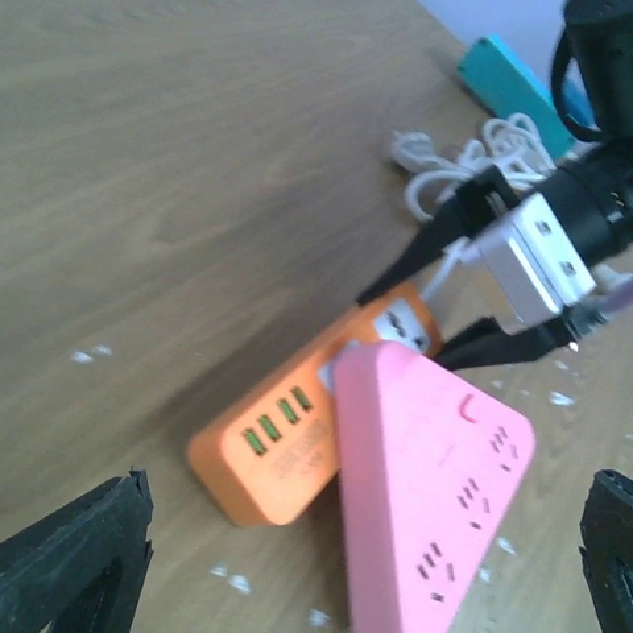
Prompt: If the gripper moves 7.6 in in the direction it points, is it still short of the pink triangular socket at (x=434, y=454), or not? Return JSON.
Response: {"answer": false}

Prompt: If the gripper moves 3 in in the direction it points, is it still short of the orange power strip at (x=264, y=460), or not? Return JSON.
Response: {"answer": true}

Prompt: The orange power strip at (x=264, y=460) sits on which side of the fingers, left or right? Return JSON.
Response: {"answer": "left"}

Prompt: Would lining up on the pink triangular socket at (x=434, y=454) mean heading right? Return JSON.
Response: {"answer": true}

